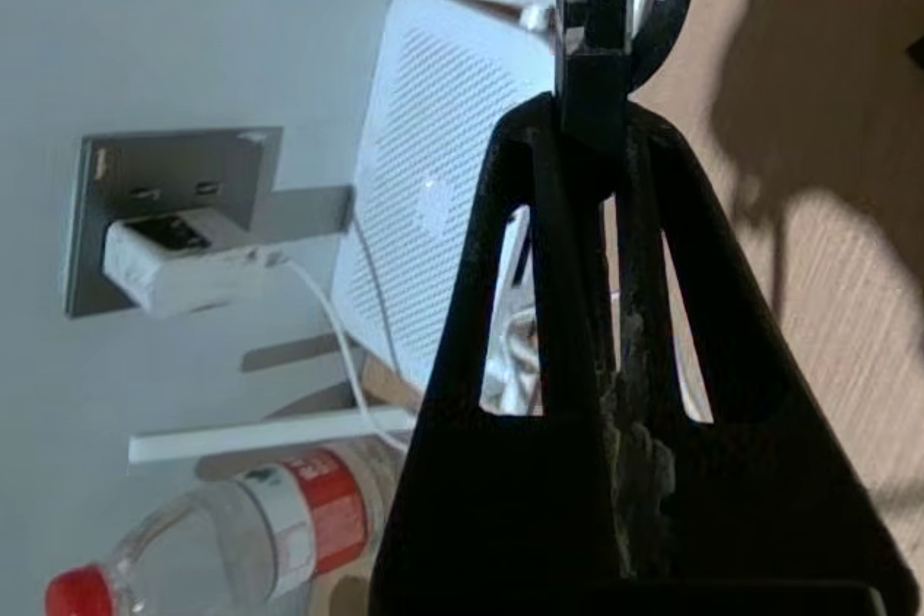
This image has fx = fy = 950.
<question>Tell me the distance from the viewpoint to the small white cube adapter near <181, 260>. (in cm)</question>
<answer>43 cm</answer>
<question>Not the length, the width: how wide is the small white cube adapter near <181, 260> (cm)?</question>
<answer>5 cm</answer>
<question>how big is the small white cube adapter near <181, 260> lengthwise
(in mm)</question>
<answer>72 mm</answer>
